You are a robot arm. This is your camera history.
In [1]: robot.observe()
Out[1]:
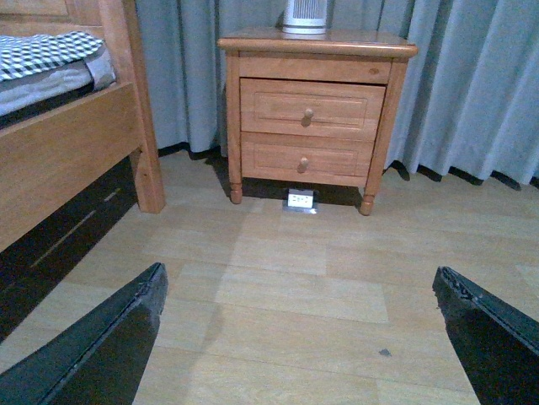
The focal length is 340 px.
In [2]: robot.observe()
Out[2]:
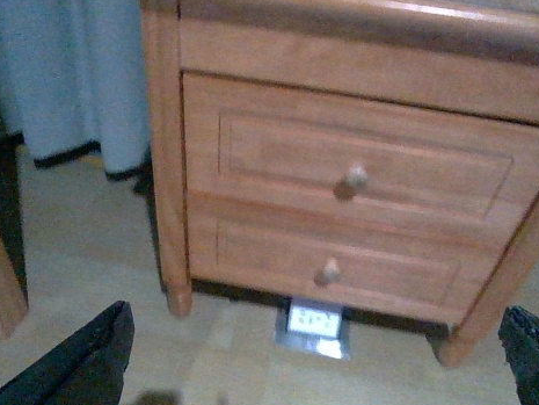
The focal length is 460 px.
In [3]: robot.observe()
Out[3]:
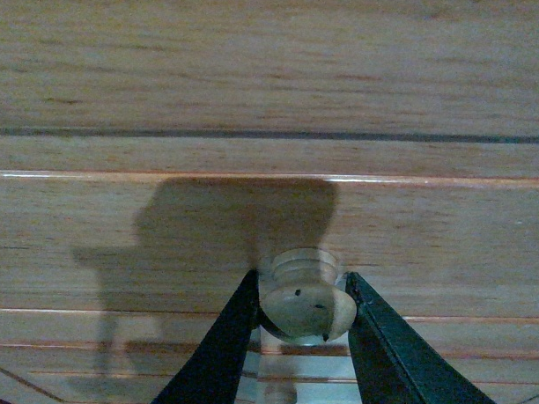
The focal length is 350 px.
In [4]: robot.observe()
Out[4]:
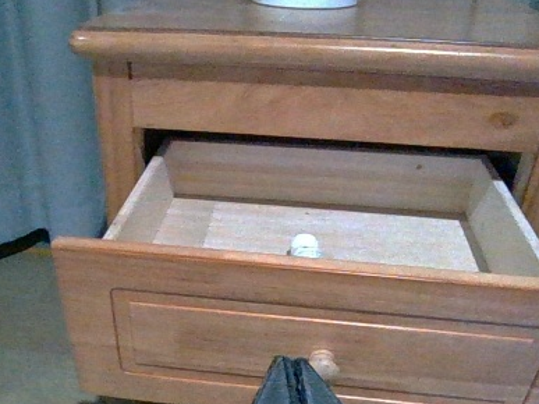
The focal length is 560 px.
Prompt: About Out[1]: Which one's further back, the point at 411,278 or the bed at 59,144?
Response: the point at 411,278

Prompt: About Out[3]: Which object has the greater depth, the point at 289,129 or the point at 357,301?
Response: the point at 357,301

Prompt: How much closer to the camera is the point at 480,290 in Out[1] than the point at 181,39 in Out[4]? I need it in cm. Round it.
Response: 41cm

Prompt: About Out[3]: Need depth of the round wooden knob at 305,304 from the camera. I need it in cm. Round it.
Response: 8cm

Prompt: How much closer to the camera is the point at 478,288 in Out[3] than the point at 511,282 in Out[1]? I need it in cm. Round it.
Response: 72cm

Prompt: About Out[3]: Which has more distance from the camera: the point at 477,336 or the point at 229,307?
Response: the point at 477,336

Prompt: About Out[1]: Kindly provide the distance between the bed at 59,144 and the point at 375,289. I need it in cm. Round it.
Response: 73cm

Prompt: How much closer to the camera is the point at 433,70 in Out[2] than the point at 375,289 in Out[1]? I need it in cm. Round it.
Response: 40cm

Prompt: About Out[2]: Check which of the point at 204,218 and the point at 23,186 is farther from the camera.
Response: the point at 23,186

